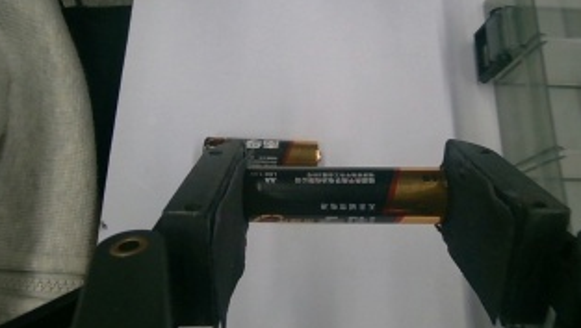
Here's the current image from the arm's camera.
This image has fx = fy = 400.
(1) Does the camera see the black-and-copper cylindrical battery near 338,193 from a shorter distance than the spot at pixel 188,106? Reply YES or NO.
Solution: YES
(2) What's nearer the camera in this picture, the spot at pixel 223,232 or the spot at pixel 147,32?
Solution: The spot at pixel 223,232
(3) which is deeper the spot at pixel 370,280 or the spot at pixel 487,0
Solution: The spot at pixel 487,0
